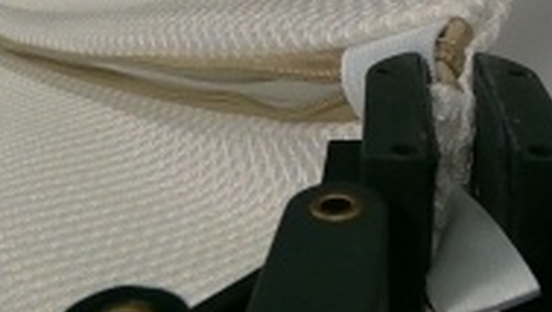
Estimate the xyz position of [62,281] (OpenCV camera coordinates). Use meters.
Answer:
(-0.051, 0.030, 0.173)

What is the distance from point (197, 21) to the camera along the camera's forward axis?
0.191 metres

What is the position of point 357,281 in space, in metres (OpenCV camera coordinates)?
(0.008, 0.012, 0.061)

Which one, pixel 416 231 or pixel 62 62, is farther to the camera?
pixel 62 62

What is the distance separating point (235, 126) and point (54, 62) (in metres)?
0.100

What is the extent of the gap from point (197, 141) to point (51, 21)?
10.4 cm

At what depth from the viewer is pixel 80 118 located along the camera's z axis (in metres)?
0.220

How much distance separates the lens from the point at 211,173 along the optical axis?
0.575ft

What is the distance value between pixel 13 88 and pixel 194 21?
91 mm

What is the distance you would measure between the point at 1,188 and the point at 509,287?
0.577 feet

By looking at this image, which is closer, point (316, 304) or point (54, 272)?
point (316, 304)

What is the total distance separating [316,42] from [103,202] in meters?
0.078

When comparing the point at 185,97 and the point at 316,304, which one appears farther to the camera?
the point at 185,97

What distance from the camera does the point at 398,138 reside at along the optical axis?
0.081 metres

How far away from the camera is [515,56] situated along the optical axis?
204 mm

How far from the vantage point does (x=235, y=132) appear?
0.179 metres

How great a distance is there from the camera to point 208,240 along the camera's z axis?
160 millimetres

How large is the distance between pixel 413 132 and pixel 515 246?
1.9cm

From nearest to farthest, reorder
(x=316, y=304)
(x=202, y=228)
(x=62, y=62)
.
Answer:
(x=316, y=304)
(x=202, y=228)
(x=62, y=62)

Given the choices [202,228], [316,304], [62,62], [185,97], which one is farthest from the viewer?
[62,62]

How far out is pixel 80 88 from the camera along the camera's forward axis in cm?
23.1

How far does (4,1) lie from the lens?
352 millimetres

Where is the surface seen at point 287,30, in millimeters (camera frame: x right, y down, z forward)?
(3, -32, 163)
